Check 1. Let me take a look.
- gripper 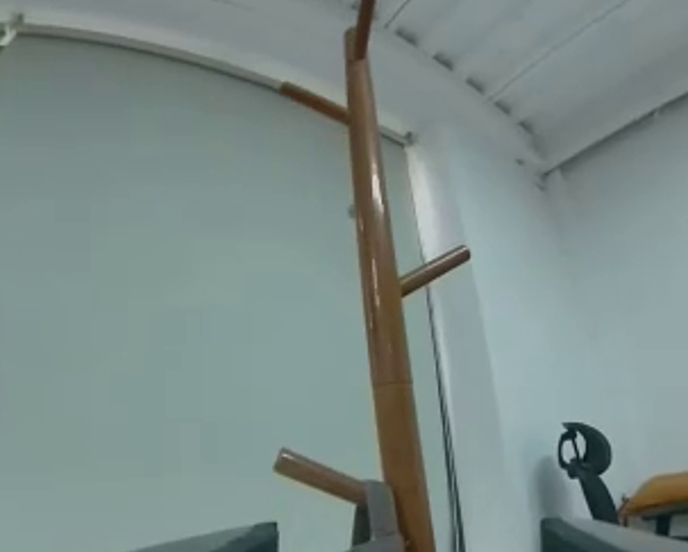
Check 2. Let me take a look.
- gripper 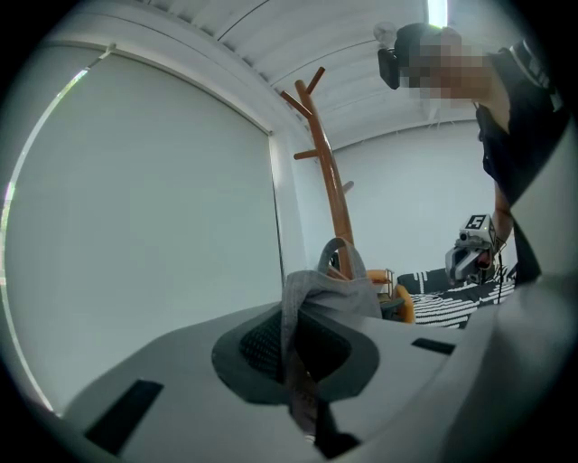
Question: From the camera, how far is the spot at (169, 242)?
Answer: 545 mm

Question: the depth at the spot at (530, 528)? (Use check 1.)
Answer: 858 mm

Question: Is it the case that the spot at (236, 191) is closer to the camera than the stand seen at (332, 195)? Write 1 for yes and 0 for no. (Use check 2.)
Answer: 0

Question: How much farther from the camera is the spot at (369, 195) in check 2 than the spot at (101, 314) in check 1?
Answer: 1017 mm

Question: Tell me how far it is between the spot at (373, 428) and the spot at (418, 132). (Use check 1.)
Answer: 1464 mm

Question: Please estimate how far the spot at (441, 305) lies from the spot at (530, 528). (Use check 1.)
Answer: 935 mm

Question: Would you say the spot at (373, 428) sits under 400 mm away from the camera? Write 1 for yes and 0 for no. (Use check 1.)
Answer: 0

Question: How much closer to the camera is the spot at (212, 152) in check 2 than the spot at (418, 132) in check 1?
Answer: 931 mm

